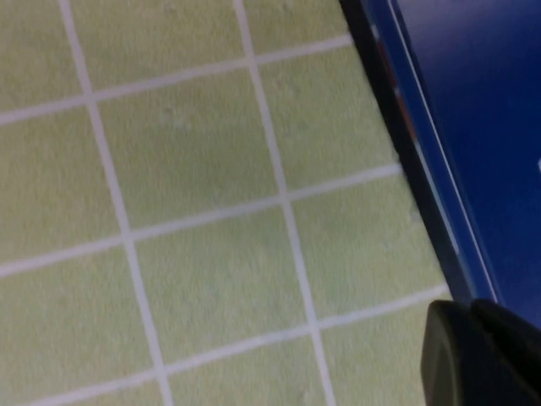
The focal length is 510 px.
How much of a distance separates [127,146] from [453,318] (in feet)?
0.389

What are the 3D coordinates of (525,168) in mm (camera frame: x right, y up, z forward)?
(95, 15, 190)

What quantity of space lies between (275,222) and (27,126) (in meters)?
0.088

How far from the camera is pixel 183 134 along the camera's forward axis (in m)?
0.175

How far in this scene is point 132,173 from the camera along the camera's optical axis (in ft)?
0.567

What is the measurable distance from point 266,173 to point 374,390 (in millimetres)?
86

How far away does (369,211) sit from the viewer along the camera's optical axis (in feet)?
0.597

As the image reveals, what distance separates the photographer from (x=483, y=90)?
0.187m

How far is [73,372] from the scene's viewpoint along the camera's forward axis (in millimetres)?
170

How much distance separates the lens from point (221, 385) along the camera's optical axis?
0.176 m

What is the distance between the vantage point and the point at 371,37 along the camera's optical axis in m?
0.183

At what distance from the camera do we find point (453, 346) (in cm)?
8.9

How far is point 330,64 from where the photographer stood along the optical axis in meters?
0.181

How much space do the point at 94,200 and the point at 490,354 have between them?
13.1 centimetres

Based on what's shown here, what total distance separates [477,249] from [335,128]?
2.69 inches

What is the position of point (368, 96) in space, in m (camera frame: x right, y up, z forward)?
(0.036, 0.040, 0.183)

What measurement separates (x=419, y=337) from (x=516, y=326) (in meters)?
0.092

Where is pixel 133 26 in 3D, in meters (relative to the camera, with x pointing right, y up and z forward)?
(-0.045, 0.062, 0.174)
